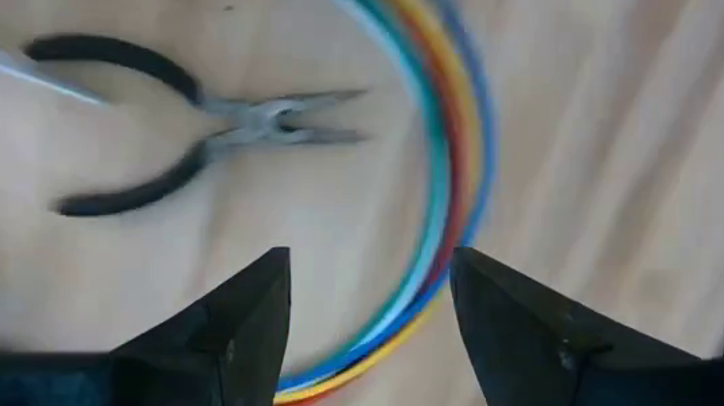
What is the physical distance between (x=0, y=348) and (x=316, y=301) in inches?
6.42

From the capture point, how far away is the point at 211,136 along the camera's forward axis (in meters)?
0.208

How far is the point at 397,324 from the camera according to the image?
254 mm

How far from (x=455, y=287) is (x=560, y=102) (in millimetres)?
183

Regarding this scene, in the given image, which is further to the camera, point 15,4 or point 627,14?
point 627,14

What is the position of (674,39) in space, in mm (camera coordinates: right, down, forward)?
(176, -92, 252)

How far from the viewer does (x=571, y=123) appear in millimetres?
251

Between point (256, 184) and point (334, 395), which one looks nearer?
point (256, 184)

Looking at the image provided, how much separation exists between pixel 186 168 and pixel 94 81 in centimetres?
5.7

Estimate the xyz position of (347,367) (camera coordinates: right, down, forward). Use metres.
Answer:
(-0.009, 0.096, 0.255)

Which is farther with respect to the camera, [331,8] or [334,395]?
[334,395]

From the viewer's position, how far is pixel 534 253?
267mm

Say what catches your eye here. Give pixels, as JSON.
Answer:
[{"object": "black-handled needle-nose pliers", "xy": [195, 141]}]

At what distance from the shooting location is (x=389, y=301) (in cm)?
25.4

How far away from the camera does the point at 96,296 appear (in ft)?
0.710

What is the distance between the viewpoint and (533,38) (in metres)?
0.234

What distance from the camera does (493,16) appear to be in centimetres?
22.6

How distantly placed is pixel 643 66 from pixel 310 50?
189 millimetres
